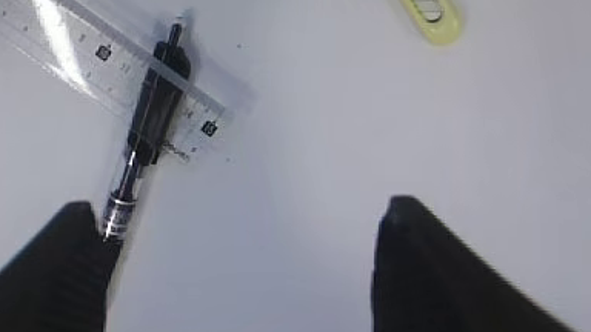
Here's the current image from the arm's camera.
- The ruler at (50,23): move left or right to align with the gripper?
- right
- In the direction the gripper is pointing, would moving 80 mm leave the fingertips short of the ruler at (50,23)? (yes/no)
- yes
